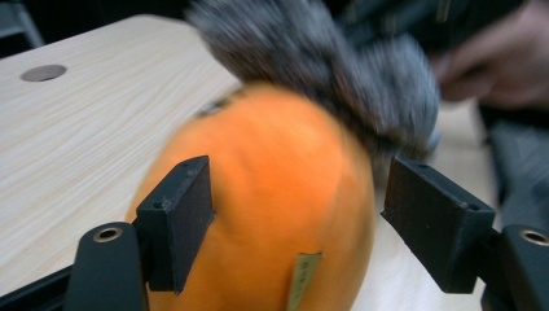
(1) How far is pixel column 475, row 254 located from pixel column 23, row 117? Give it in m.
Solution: 0.381
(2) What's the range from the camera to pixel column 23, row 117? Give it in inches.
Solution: 11.3
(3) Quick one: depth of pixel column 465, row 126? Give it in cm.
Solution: 30.9
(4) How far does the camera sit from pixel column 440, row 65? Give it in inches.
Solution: 5.4
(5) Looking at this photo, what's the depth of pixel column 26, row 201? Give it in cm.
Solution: 20.9
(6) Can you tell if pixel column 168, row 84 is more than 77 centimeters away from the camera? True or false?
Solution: false
